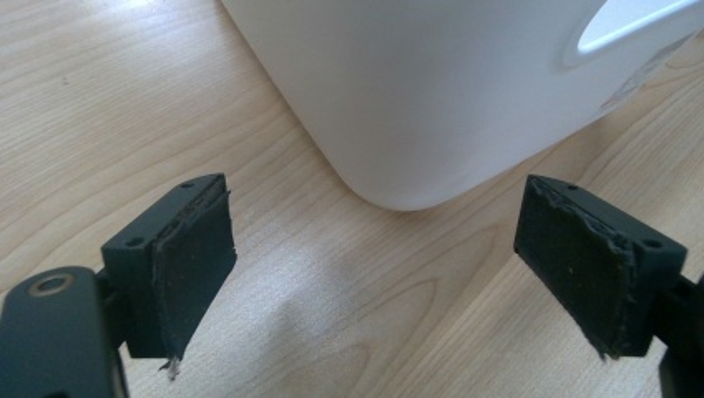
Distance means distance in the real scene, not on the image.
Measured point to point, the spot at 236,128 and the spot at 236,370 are 115 mm apart.
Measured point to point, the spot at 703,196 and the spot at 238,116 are 240 mm apart.
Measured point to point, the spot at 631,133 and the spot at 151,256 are 236 mm apart.
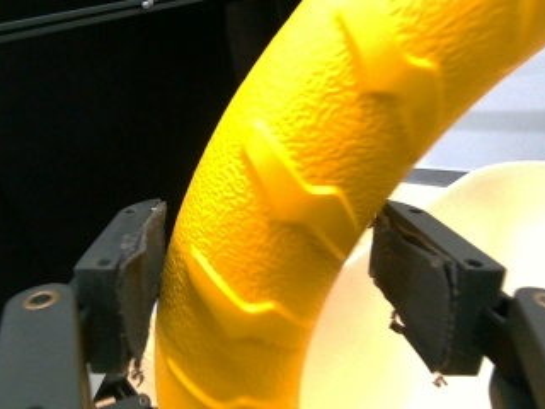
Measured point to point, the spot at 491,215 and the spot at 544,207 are 27 mm apart.
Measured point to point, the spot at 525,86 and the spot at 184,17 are 1262 mm apart.
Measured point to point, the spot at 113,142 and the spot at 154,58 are 283 mm apart.
